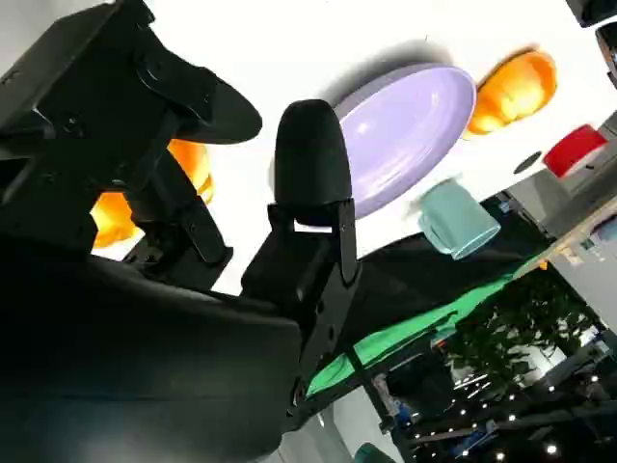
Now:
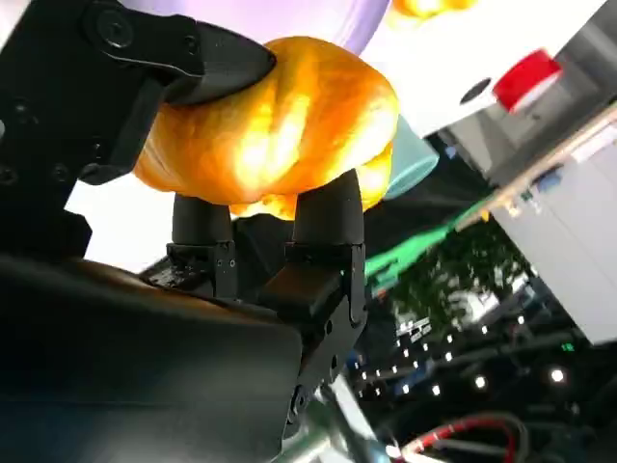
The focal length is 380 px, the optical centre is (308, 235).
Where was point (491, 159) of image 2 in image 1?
[545, 211]
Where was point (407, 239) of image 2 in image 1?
[467, 292]
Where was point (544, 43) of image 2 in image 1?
[588, 121]
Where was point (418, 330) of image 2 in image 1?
[476, 385]
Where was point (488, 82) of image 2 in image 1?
[538, 155]
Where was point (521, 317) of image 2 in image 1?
[594, 376]
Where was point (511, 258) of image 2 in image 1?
[576, 310]
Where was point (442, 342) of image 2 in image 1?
[502, 401]
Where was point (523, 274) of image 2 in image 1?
[592, 327]
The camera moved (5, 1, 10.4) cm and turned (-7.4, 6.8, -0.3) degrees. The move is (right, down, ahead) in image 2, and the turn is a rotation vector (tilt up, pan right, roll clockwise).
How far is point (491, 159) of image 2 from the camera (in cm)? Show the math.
In image 1: (545, 211)
Lens distortion: small
With the camera's turn undone = (545, 211) rotated by (7.4, -6.8, 0.3) degrees = (490, 165)
Parallax in y = 165 - 159 = 6 px, too small to triangulate
Estimated depth ~ 198.5 cm
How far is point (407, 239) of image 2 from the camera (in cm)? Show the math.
In image 1: (467, 292)
Lens distortion: small
With the camera's turn undone = (467, 292) rotated by (7.4, -6.8, 0.3) degrees = (415, 242)
Parallax in x = 415 - 407 = 8 px, too small to triangulate
Estimated depth ~ 98.3 cm
